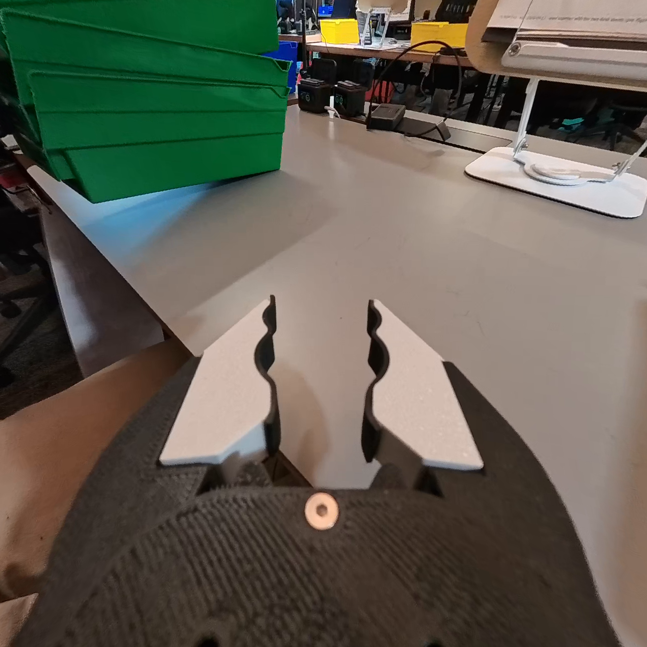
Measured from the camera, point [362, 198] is 0.374 meters away.
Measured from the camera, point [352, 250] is 0.295 meters away.
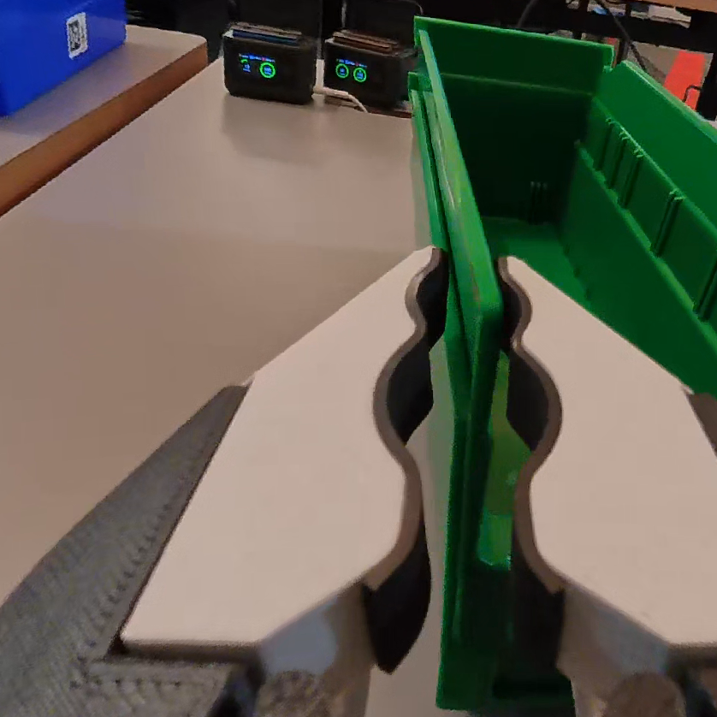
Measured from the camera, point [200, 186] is 0.468 meters away.
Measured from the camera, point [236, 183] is 0.477 meters away.
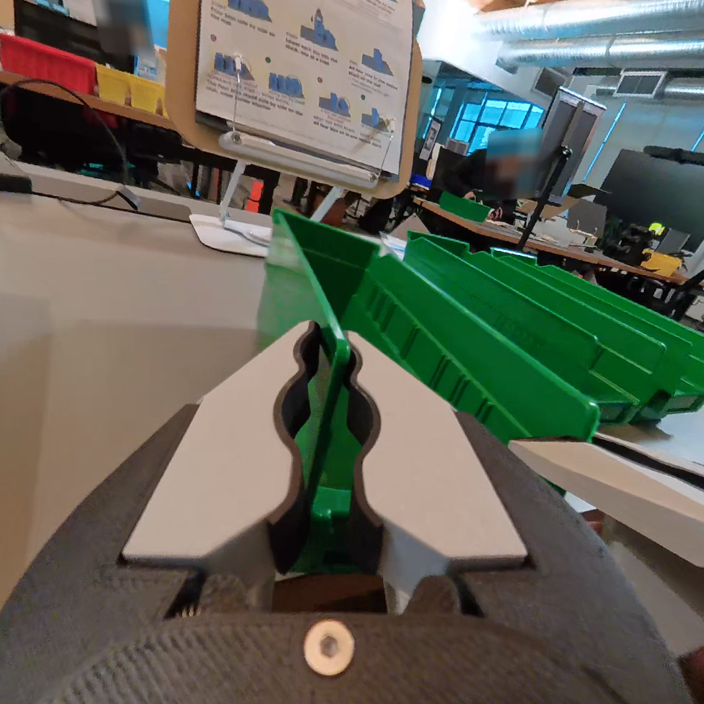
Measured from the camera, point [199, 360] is 0.314 meters away.
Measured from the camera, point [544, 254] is 3.135 meters away.
